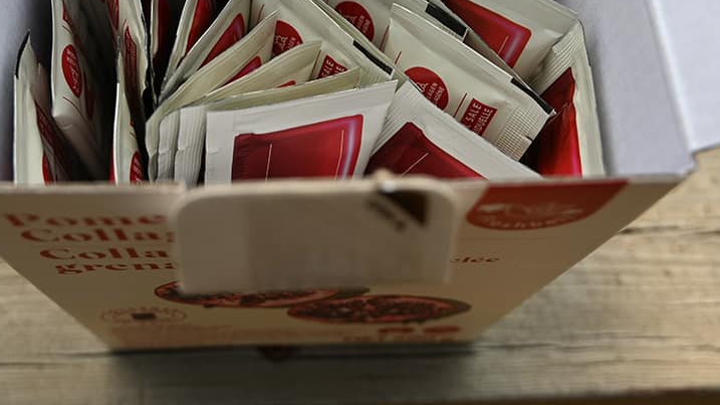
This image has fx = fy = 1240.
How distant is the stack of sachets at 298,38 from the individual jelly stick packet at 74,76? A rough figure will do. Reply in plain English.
Looks like 0.05 m.
